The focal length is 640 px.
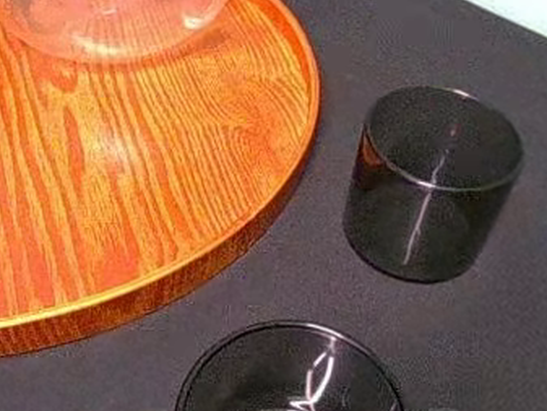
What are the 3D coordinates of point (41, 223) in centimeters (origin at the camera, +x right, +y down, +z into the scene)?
(-10.2, 0.8, 28.1)

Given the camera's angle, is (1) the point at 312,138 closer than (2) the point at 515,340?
No

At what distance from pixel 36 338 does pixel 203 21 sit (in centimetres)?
19.6

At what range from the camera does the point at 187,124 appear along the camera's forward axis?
0.333m

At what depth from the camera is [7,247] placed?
0.270 meters

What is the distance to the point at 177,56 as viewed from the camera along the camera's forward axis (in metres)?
0.374

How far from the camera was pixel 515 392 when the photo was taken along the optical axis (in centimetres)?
24.2

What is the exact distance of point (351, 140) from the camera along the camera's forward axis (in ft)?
1.115

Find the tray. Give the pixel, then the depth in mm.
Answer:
(129, 163), 311 mm

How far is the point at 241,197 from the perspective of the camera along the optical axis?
0.980 ft

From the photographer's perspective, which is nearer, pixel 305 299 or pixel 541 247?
pixel 305 299

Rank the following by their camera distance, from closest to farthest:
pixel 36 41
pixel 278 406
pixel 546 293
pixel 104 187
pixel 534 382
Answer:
1. pixel 278 406
2. pixel 534 382
3. pixel 546 293
4. pixel 104 187
5. pixel 36 41

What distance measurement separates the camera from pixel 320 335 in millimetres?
193

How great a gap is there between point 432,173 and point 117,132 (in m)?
0.158

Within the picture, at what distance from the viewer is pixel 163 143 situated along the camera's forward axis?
322 mm

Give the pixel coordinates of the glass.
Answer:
(289, 398)

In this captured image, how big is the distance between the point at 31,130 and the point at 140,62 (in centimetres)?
7.7

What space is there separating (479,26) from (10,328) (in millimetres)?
347

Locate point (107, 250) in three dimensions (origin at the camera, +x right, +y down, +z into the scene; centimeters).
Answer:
(-7.0, 2.0, 27.2)
